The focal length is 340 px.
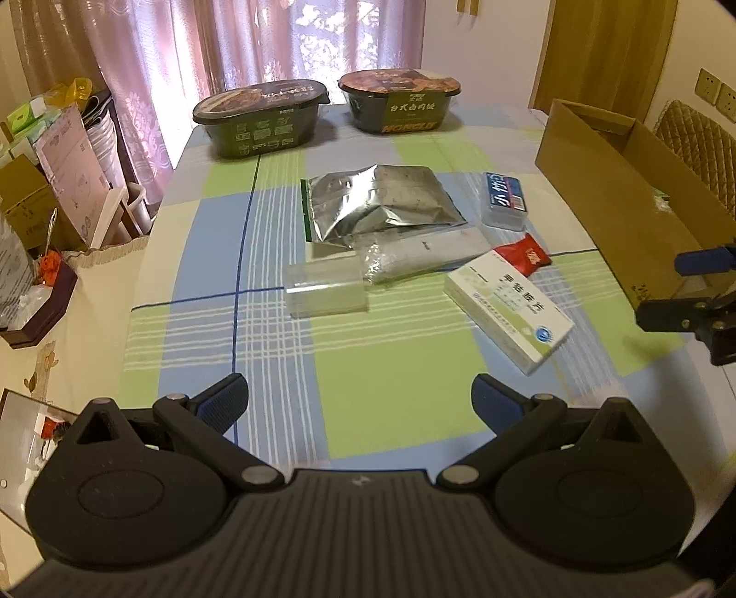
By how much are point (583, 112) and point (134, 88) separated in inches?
61.34

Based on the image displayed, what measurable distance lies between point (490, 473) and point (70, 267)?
100.0 cm

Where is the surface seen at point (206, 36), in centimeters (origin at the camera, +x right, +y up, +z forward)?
(-59.7, 99.5, 94.9)

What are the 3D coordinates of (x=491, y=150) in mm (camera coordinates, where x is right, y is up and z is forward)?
(221, 243, 517)

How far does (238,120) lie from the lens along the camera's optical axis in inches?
16.38

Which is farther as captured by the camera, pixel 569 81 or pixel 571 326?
pixel 569 81

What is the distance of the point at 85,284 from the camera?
0.67 m

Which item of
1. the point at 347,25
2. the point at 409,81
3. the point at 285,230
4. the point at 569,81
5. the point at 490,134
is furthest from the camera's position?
the point at 347,25

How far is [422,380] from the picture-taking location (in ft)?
0.91

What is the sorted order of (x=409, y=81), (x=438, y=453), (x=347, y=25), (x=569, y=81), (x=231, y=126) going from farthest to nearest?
(x=347, y=25) > (x=569, y=81) > (x=409, y=81) > (x=231, y=126) > (x=438, y=453)

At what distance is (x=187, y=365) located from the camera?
0.912 ft

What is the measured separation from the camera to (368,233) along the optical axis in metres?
0.35

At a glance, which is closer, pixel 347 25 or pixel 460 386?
pixel 460 386

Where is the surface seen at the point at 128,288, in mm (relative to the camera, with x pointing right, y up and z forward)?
(-535, 11, 662)

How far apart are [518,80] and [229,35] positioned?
3.540ft

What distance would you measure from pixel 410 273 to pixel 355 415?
155 mm

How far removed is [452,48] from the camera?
0.94m

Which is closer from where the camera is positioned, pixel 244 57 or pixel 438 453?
pixel 438 453

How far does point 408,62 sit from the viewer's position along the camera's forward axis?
1250 millimetres

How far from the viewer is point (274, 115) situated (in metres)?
0.43

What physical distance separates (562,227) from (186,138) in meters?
1.50

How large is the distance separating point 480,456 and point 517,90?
0.92m

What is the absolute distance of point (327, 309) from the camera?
32.0cm
